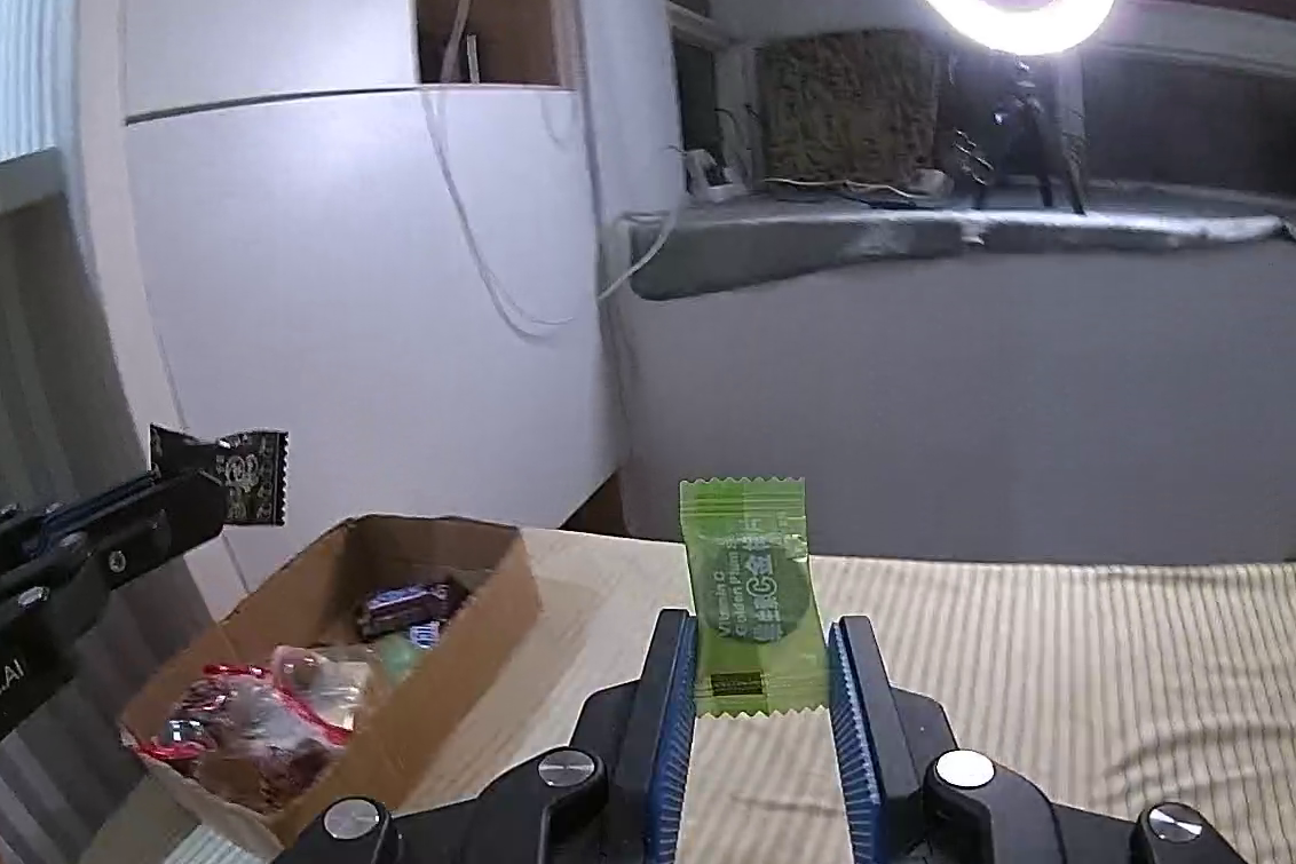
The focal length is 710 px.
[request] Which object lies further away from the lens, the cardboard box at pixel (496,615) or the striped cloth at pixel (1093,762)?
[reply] cardboard box
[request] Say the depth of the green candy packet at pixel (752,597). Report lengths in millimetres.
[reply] 124
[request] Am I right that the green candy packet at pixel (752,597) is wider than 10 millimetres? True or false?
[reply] true
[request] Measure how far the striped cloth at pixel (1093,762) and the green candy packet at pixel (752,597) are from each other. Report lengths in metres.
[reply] 0.258
